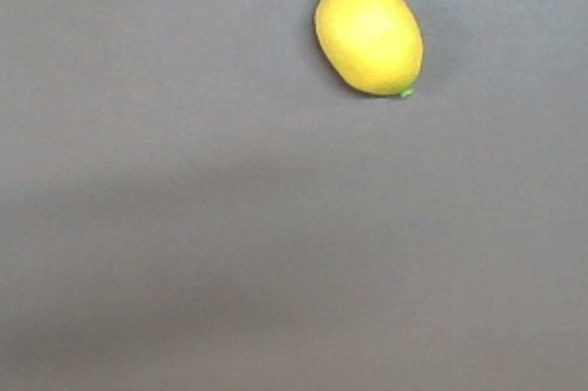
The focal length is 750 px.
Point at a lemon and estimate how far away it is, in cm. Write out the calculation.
Pixel: (371, 39)
Edges: (317, 35), (421, 35)
Apparent size = 421 − 317 = 104 px
Physical size ≈ 7.0 cm
Depth = focal length × physical size ÷ apparent size = 750 × 7.0 ÷ 104 = 50.5 cm
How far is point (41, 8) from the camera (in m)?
0.544
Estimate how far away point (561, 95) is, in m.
0.536
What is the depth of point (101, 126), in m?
0.563
